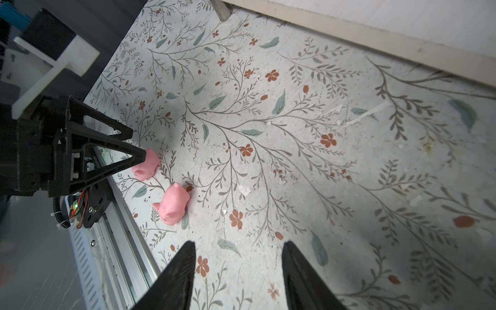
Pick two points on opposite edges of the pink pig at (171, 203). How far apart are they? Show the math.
Real size ≈ 3.4 cm
Edge pixels: (163, 195), (184, 215)
Apparent size = sqrt((184 - 163)^2 + (215 - 195)^2) = 29 px
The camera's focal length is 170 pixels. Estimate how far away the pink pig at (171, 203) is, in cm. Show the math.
Distance from the camera = focal length * real size / apparent size = 170 * 3.4 / 29 = 19.9 cm
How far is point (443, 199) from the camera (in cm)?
12.8
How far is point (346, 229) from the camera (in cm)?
14.8
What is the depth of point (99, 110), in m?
0.408
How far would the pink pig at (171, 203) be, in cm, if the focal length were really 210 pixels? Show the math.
Distance from the camera = focal length * real size / apparent size = 210 * 3.4 / 29 = 24.6 cm
